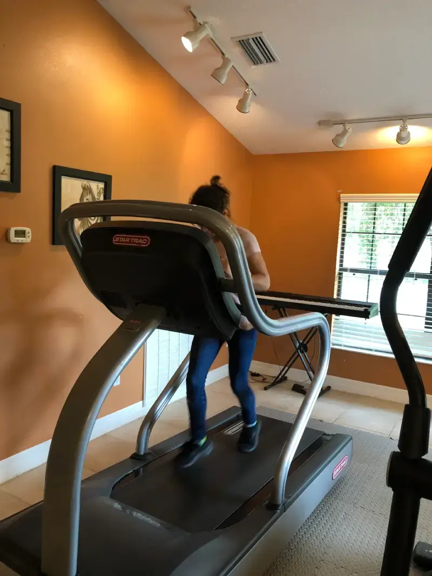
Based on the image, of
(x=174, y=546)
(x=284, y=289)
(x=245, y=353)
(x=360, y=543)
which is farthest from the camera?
(x=284, y=289)

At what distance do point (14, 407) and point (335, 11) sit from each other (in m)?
2.79

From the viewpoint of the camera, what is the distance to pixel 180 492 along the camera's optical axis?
206 cm

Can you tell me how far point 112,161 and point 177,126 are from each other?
31.1 inches

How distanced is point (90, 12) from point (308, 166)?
237 centimetres

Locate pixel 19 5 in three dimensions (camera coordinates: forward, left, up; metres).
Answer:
(2.27, 1.01, 1.45)

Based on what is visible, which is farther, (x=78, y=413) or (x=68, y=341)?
(x=68, y=341)

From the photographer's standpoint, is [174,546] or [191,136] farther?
[191,136]

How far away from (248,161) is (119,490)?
3.44 meters

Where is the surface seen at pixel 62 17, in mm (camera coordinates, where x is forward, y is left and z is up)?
(2490, 861, 1521)

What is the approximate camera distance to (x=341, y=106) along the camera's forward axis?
3.35m

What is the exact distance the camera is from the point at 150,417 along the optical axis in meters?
2.42

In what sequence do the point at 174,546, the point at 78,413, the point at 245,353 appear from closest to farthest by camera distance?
the point at 78,413, the point at 174,546, the point at 245,353

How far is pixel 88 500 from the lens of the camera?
1853 millimetres

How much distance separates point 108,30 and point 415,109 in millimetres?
2189

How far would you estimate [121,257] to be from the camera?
1403 mm

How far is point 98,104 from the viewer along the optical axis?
2.79m

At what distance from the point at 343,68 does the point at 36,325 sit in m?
2.51

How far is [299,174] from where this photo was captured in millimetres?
4348

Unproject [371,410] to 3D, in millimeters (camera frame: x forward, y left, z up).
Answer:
(3768, -1320, -1038)

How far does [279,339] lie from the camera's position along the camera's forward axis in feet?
14.8

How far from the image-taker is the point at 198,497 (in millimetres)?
2031

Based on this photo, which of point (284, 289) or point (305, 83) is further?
point (284, 289)
